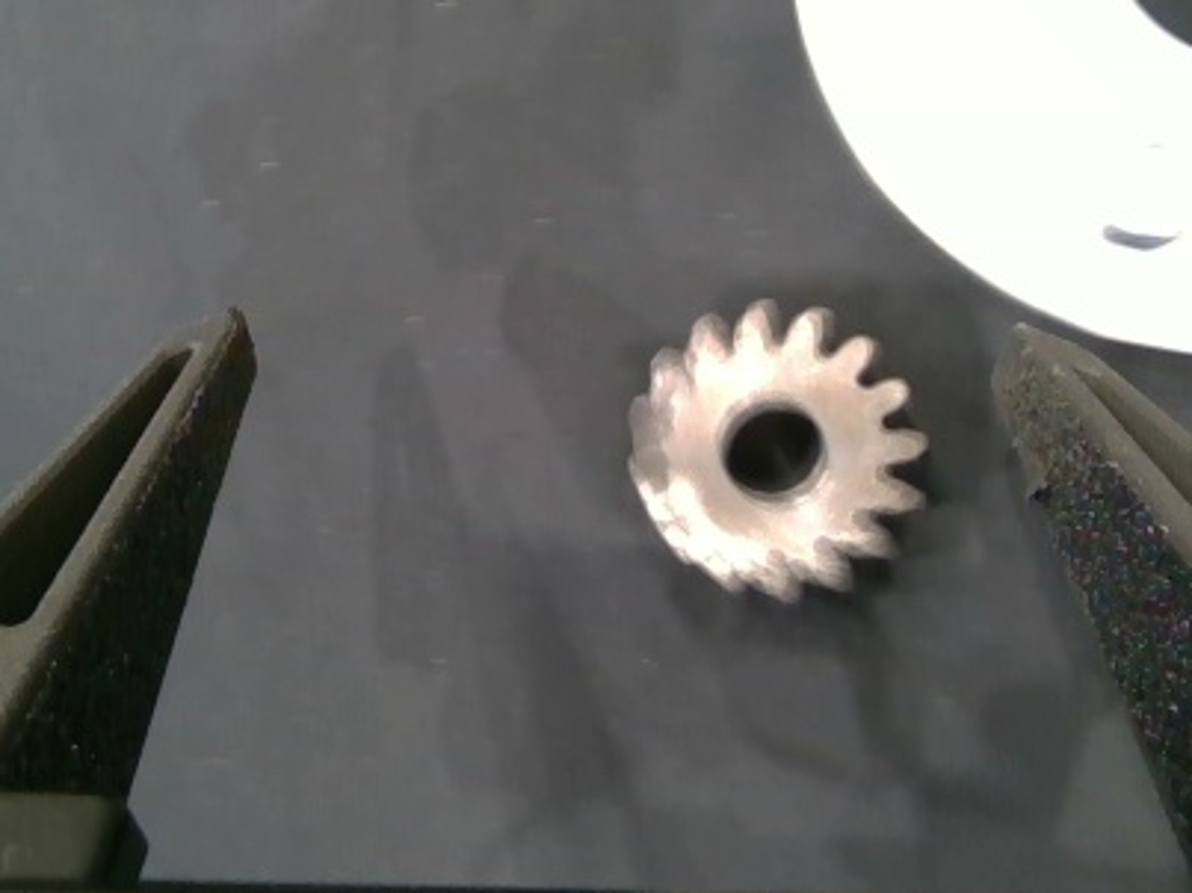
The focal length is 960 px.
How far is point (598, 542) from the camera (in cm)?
17.4
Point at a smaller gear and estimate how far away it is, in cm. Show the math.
Location: (776, 450)
Edges: (690, 343), (860, 555)
Size in the image = √((860 − 690)² + (555 − 343)²) = 272 px
Physical size ≈ 4.5 cm
Depth = focal length × physical size ÷ size in the image = 960 × 4.5 ÷ 272 = 15.9 cm
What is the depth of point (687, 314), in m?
0.169
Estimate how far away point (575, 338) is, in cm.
17.3
